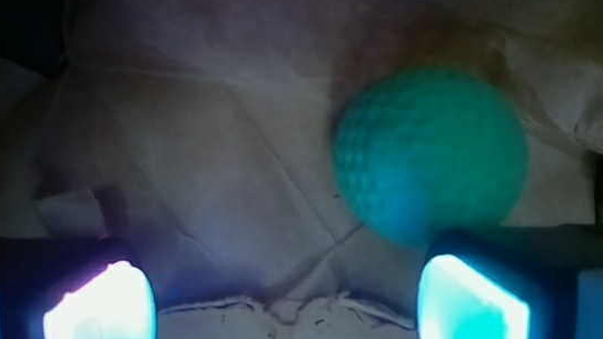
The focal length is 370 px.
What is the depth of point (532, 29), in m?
0.081
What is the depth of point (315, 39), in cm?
9.2
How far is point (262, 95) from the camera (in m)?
0.099
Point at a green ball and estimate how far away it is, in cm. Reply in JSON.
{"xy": [431, 155], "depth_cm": 6.6}
